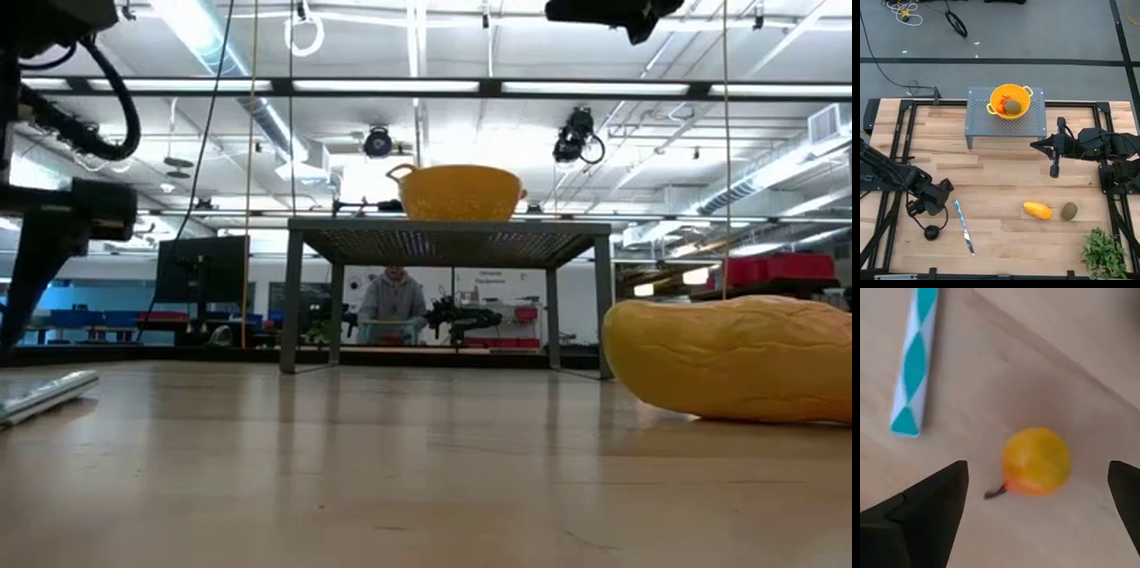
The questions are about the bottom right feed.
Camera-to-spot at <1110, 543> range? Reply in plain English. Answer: The picture puts the spot at <1110, 543> at a depth of 12.8 cm.
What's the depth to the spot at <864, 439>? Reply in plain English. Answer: The distance between the lens and the spot at <864, 439> is 13.9 cm.
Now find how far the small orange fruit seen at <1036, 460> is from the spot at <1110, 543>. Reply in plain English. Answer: In the real scene, the spot at <1110, 543> and the small orange fruit seen at <1036, 460> are separated by 7.0 cm, point to point.
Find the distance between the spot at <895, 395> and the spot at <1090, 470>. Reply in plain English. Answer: In the real scene, the spot at <895, 395> and the spot at <1090, 470> are separated by 10.2 cm, point to point.
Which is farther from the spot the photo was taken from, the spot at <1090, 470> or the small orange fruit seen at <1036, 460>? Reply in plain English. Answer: Depth comparison of the spot at <1090, 470> and the small orange fruit seen at <1036, 460>: the farther is the spot at <1090, 470>.
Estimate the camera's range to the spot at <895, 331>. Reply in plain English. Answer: The distance between the camera and the spot at <895, 331> comes out to 13.0 cm.
